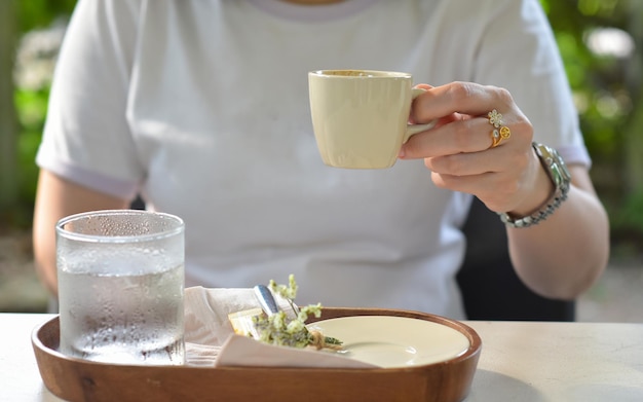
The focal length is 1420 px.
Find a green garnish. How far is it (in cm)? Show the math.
Location: (292, 326)
Edges: (268, 287), (338, 349)
Apparent size = sqrt((338 - 268)^2 + (349 - 287)^2) = 94 px
Real size: about 5.7 cm
Distance = focal length * real size / apparent size = 1420 * 5.7 / 94 = 86.1 cm
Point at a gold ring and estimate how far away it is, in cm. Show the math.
Location: (497, 129)
Edges: (494, 109), (499, 144)
Apparent size = sqrt((499 - 494)^2 + (144 - 109)^2) = 35 px
Real size: about 2.5 cm
Distance = focal length * real size / apparent size = 1420 * 2.5 / 35 = 101.4 cm
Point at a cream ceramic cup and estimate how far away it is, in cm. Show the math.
Location: (362, 116)
Edges: (310, 107), (431, 126)
Apparent size = sqrt((431 - 310)^2 + (126 - 107)^2) = 122 px
Real size: about 8.0 cm
Distance = focal length * real size / apparent size = 1420 * 8.0 / 122 = 93.1 cm
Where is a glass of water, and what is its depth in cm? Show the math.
Location: (121, 286)
Edges: (111, 212), (131, 364)
Apparent size = sqrt((131 - 111)^2 + (364 - 212)^2) = 153 px
Real size: about 9.3 cm
Distance = focal length * real size / apparent size = 1420 * 9.3 / 153 = 86.3 cm
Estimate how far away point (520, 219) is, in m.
1.131
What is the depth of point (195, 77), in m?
1.285
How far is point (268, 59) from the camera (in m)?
1.284
